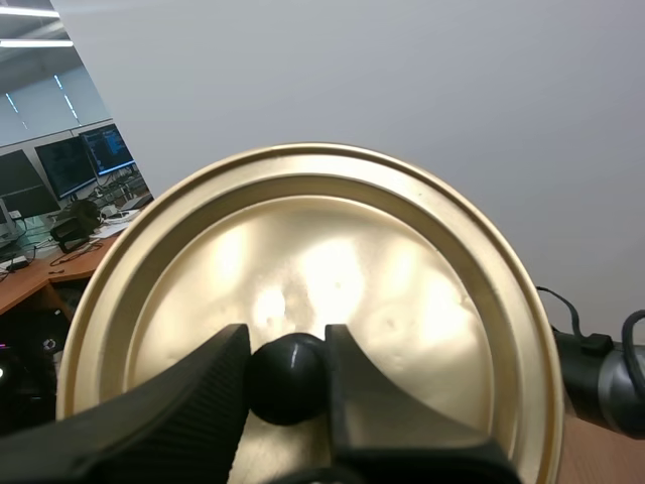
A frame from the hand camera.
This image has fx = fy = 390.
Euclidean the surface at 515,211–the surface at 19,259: 2.676 m
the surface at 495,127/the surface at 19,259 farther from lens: the surface at 19,259
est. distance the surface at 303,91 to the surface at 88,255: 2.005 m
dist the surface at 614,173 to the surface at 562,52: 0.161 m
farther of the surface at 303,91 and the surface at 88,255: the surface at 88,255
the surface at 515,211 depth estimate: 0.520 m
